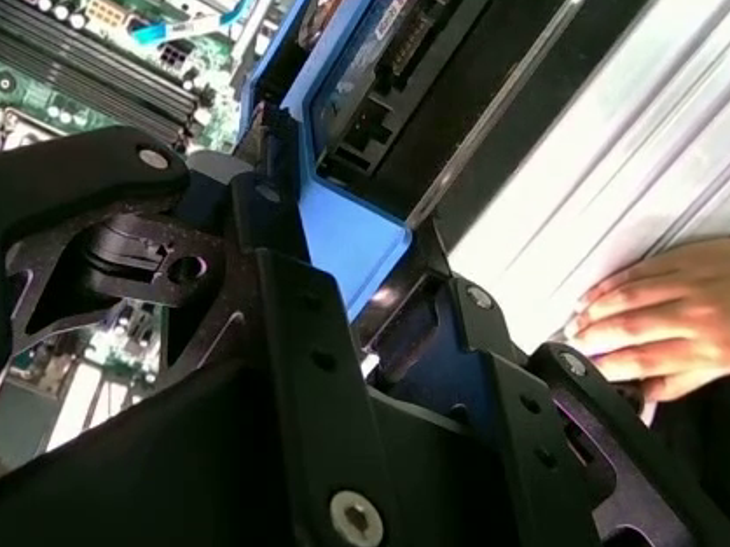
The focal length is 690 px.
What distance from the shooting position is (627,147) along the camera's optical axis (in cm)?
43.8

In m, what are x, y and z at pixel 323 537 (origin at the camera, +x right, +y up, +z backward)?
(-0.004, -0.024, -0.064)

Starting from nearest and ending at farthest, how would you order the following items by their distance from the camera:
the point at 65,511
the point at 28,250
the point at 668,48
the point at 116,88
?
1. the point at 65,511
2. the point at 28,250
3. the point at 116,88
4. the point at 668,48

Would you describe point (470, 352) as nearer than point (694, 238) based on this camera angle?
Yes

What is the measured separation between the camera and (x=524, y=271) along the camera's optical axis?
1.578 feet

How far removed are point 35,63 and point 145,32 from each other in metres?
0.085

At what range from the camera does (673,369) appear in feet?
1.483

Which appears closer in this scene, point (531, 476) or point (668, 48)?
point (531, 476)

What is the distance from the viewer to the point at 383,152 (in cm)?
13.9

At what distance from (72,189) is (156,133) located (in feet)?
1.017

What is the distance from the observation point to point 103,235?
0.097 meters

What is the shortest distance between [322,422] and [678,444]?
831 mm

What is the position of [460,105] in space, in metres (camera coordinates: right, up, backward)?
(0.019, 0.033, -0.136)

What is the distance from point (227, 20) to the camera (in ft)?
1.009

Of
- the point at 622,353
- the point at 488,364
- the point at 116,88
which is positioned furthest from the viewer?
the point at 622,353

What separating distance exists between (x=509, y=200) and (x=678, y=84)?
4.61 inches

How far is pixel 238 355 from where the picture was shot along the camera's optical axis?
0.295 ft

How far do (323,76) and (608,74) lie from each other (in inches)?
11.98

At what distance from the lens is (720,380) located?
74.6 centimetres

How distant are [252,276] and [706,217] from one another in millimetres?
446

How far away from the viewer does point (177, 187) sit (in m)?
0.103

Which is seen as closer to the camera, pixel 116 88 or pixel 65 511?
pixel 65 511

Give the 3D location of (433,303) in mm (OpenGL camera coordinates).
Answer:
(12, -5, -129)
